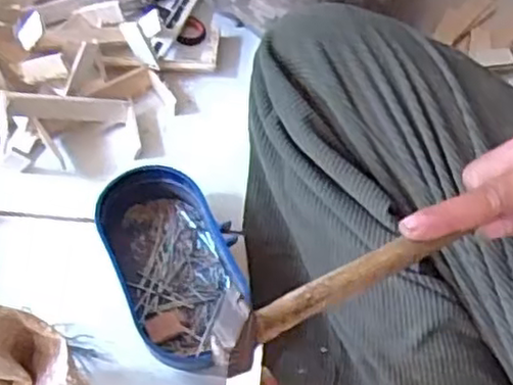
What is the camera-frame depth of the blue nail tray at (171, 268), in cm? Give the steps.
Opposite edges: (122, 173), (213, 367)
Real size parallel to the image plane: about 16.2 cm
Apparent size = sqrt((213 - 122)^2 + (367 - 173)^2) = 214 px
Focal length: about 710 px
Distance from the camera = focal length * real size / apparent size = 710 * 16.2 / 214 = 53.7 cm
